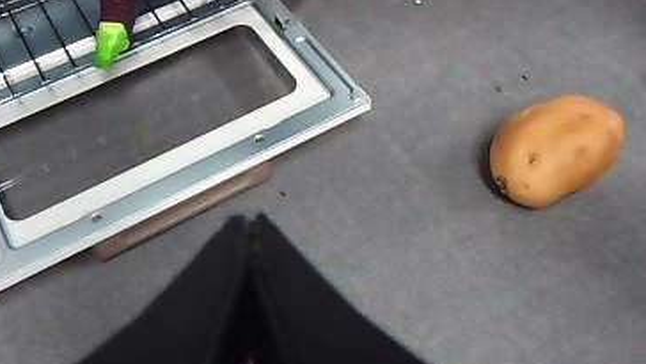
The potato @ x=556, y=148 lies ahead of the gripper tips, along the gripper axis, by 36.5 centimetres.
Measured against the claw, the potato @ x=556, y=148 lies right.
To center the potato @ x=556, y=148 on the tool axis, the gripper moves 19.6 centimetres to the right and 15.2 centimetres down.
